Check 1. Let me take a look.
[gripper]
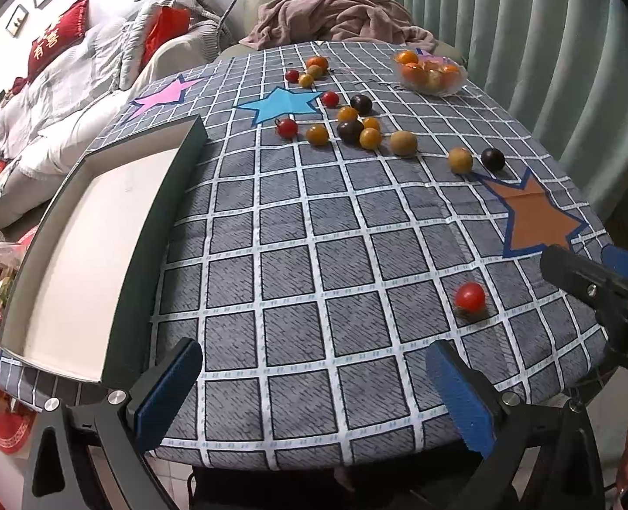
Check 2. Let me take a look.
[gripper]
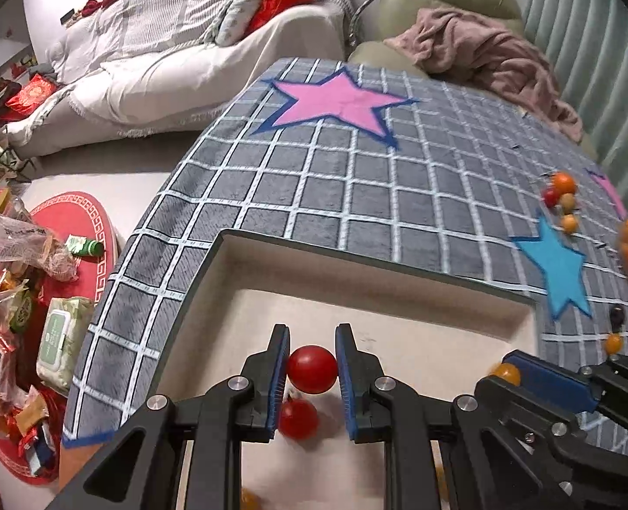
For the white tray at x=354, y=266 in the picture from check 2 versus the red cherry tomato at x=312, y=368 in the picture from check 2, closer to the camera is the red cherry tomato.
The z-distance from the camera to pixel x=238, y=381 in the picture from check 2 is 77 mm.
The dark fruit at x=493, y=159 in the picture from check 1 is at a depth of 216 mm.
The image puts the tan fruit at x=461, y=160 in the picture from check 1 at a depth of 211 mm.
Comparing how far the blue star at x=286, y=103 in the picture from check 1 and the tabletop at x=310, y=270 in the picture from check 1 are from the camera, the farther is the blue star.
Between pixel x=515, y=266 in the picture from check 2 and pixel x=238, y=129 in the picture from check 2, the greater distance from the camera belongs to pixel x=238, y=129 in the picture from check 2.
